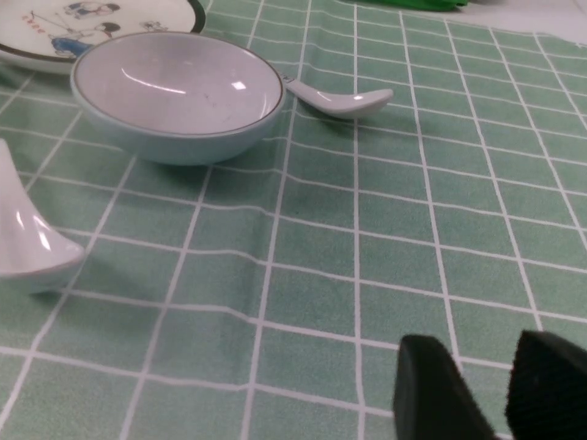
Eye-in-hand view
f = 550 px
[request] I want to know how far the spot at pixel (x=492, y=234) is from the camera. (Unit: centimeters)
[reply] 35.2
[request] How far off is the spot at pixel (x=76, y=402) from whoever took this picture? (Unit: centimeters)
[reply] 22.6
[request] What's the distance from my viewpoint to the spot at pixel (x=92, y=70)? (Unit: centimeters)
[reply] 34.5
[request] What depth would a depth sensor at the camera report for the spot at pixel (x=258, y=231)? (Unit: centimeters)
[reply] 32.0
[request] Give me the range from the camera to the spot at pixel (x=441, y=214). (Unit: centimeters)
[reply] 35.8
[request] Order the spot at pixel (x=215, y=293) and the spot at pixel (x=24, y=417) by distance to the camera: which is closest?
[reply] spot at pixel (x=24, y=417)
